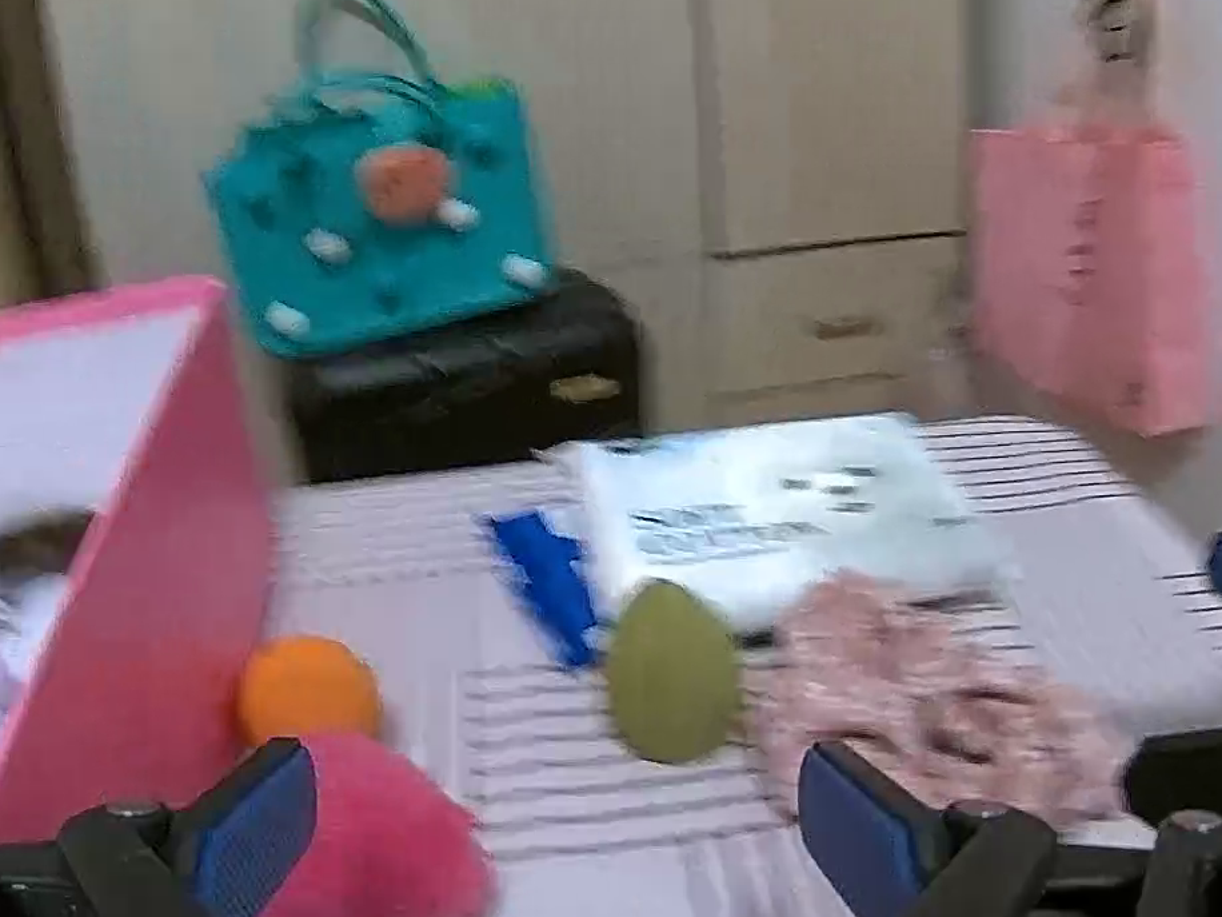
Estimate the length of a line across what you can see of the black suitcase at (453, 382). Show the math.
Real size ≈ 34.0 cm
Edges: (291, 416), (639, 345)
Size in the image = √((639 − 291)² + (416 − 345)²) = 355 px
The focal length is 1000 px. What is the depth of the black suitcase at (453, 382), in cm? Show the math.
Depth = focal length × real size ÷ size in the image = 1000 × 34.0 ÷ 355 = 95.8 cm
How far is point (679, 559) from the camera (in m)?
0.308
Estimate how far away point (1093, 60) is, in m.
0.790
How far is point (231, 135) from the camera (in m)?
0.977
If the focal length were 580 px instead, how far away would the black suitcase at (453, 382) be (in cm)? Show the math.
Depth = focal length × real size ÷ size in the image = 580 × 34.0 ÷ 355 = 55.5 cm
